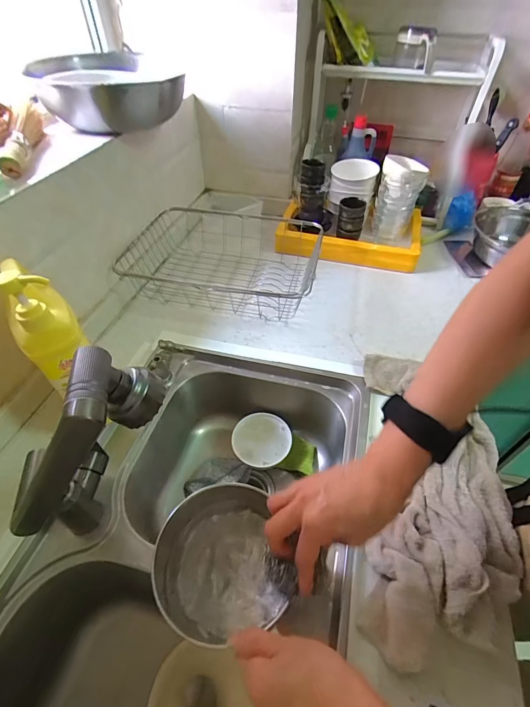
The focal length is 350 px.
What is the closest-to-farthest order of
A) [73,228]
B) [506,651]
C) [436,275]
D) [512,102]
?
[506,651] → [73,228] → [436,275] → [512,102]

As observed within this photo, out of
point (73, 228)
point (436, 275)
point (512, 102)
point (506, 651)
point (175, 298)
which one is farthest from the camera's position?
point (512, 102)

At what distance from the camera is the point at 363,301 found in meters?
0.760

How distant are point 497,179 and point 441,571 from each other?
1.064 m

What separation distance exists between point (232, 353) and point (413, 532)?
1.287 ft

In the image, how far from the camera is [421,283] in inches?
31.31

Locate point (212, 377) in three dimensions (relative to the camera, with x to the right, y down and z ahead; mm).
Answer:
(-95, 45, 643)

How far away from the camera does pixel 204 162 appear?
0.986 m

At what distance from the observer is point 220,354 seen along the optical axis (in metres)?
0.641

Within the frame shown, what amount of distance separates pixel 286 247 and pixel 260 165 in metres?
0.238

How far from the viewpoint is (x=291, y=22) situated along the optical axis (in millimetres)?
878

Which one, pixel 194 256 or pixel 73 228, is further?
pixel 194 256

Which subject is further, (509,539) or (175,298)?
(175,298)

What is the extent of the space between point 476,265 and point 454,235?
0.444 ft

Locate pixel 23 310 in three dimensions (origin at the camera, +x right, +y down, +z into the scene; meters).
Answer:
(-0.259, -0.046, 0.382)

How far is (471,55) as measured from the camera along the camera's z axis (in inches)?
34.06

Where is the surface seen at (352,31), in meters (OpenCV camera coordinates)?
(0.225, -0.818, 0.922)

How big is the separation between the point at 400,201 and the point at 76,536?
81.8 centimetres

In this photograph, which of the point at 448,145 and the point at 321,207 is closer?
the point at 321,207

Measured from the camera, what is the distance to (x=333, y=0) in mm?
930

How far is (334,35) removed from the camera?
897 mm

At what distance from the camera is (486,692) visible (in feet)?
1.069

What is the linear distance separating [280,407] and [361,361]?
176mm
